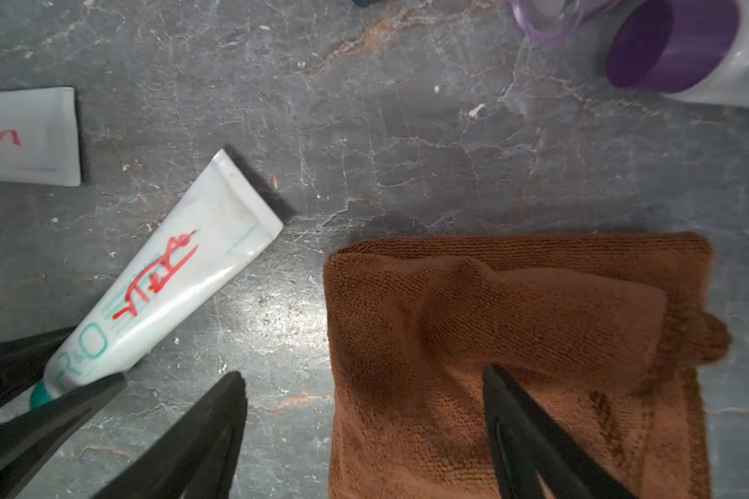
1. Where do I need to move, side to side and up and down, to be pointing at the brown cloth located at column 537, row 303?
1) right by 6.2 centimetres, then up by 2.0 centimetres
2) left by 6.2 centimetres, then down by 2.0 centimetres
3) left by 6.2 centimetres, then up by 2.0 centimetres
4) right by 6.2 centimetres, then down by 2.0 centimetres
1)
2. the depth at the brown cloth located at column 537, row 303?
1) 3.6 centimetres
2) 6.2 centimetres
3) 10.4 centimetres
3)
